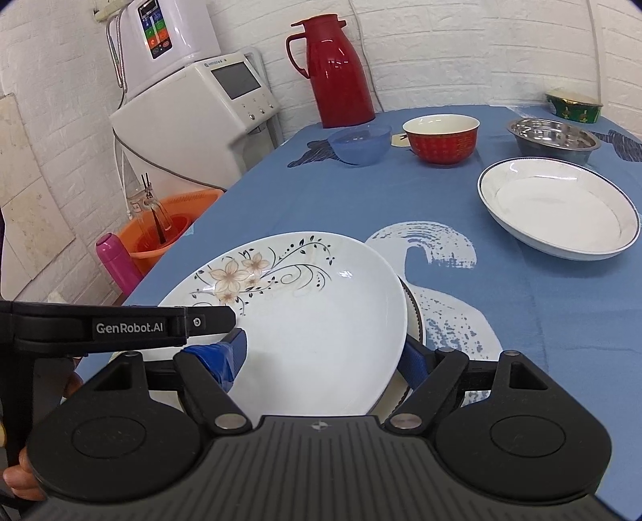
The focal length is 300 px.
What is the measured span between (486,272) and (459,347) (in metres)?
0.07

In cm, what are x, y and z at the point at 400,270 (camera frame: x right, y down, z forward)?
(6.6, 0.8, 24.2)

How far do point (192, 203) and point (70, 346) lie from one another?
80.0 centimetres

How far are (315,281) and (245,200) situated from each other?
0.30m

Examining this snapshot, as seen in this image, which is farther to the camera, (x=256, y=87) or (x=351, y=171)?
(x=256, y=87)

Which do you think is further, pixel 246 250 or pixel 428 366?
pixel 246 250

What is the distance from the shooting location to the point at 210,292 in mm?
206

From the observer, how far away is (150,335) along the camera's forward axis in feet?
0.37

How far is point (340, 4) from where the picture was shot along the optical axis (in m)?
0.56

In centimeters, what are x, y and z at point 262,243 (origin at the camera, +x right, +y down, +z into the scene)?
(-4.3, -1.3, 21.6)

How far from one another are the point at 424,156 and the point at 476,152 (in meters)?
0.10

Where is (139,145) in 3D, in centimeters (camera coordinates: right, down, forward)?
(-54.4, -34.7, 72.9)

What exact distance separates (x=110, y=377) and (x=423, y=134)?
0.38 metres

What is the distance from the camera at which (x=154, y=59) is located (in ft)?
1.84

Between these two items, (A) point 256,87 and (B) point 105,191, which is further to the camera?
(B) point 105,191

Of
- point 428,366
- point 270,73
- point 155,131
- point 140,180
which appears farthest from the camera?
point 140,180

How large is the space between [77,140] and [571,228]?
1.15 m

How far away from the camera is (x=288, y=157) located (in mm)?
578

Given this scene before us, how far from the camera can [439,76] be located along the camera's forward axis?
0.63 meters

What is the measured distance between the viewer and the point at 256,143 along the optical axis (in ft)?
2.62

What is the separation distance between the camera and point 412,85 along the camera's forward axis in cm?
67.0

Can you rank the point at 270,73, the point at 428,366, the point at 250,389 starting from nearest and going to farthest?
1. the point at 428,366
2. the point at 250,389
3. the point at 270,73

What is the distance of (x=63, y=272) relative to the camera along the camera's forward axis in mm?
641
